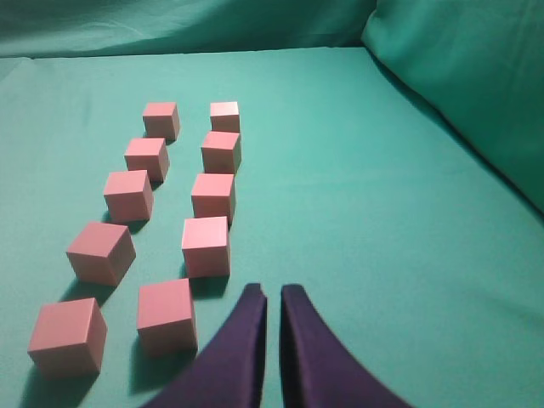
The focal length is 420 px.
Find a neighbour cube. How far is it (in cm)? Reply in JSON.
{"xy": [167, 331], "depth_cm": 23.0}
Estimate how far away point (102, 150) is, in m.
0.41
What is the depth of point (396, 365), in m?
0.24
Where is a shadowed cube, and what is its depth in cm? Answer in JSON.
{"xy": [127, 191], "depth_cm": 32.3}
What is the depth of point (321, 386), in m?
0.07
